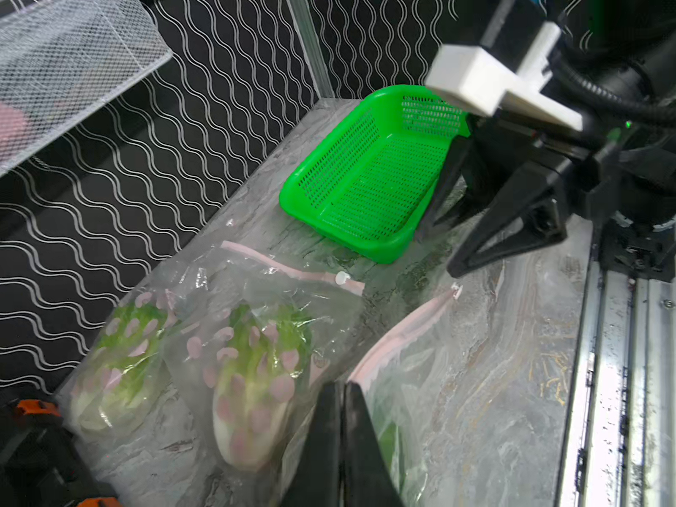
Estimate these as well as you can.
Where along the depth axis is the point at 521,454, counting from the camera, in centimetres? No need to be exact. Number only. 30
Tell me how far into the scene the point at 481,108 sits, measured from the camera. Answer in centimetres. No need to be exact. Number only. 14
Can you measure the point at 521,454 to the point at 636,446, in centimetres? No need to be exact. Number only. 11
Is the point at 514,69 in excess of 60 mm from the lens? yes
